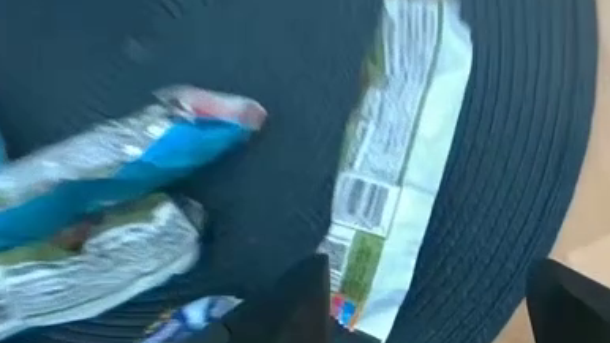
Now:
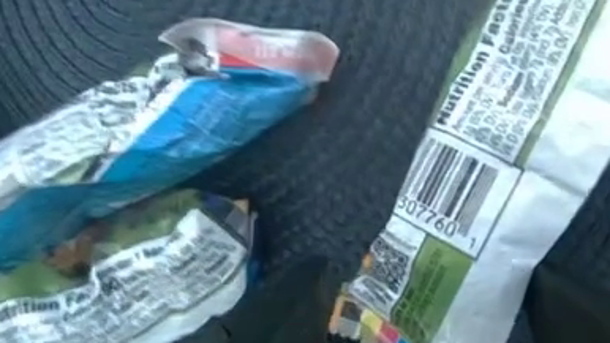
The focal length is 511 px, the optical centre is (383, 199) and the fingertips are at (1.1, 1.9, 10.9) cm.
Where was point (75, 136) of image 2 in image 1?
[94, 152]
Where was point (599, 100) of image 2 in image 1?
[432, 143]
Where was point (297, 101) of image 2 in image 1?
[240, 139]
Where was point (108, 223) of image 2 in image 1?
[100, 215]
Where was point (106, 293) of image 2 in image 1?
[97, 259]
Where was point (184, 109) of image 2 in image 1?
[169, 140]
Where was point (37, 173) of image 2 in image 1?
[66, 174]
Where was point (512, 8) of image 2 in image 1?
[378, 103]
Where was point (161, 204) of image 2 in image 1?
[142, 202]
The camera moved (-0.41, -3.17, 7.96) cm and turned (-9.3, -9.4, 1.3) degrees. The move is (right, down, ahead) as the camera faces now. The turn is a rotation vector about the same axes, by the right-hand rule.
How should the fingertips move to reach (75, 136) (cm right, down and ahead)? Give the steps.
Match in image 1: (94, 152)
Lens distortion: small
With the camera's turn undone = (94, 152) rotated by (9.3, 9.4, -1.3) degrees = (189, 78)
Shift in x = 189 - 75 = 114 px
Pixels from centre = 189 - 383 = -194 px
Depth = (focal length × move right - pixels from centre × move ahead) / shift = (511 × (-0.41) - (-194) × 7.96) / 114 = (-209.51 - (-1544.24)) / 114 = 1334.73 / 114 = 11.7 cm
Right of the camera = (x - centre x) × depth / focal length = (75 - 383) × 11.7 / 511 = -7.1 cm
Down from the camera = (y - centre y) × depth / focal length = (136 - 199) × 11.7 / 511 = -1.4 cm
Offset = (right, down, depth) - fingertips = (-7.1, -1.4, 11.7) - (1.1, 1.9, 10.9) = (-8.2, -3.3, 0.8) cm
If I closed now, would that point be between the fingertips? no
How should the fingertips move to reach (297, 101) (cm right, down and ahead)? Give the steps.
Match in image 1: (240, 139)
Lens distortion: small
With the camera's turn undone = (240, 139) rotated by (9.3, 9.4, -1.3) degrees = (322, 58)
Shift in y = 58 - 101 = -43 px
Pixels from centre = 58 - 199 = -141 px
Depth = (focal length × move down - pixels from centre × move ahead) / shift = (511 × (-3.17) - (-141) × 7.96) / (-43) = (-1619.87 - (-1122.36)) / (-43) = -497.51 / (-43) = 11.6 cm
Right of the camera = (x - centre x) × depth / focal length = (297 - 383) × 11.6 / 511 = -2.0 cm
Down from the camera = (y - centre y) × depth / focal length = (101 - 199) × 11.6 / 511 = -2.2 cm
Offset = (right, down, depth) - fingertips = (-2.0, -2.2, 11.6) - (1.1, 1.9, 10.9) = (-3.1, -4.1, 0.7) cm
If I closed now, would that point be between the fingertips? no
